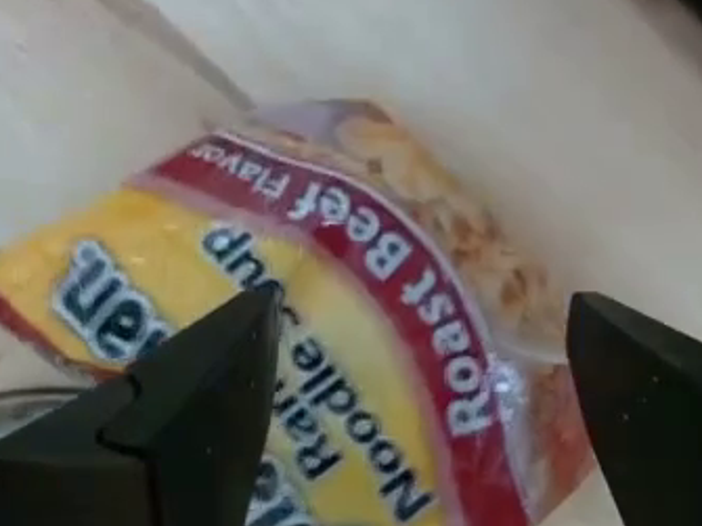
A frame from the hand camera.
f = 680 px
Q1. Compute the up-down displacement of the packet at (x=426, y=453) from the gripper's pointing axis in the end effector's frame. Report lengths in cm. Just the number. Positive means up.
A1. -2.8

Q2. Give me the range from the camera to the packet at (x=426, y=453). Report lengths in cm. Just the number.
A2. 12.0

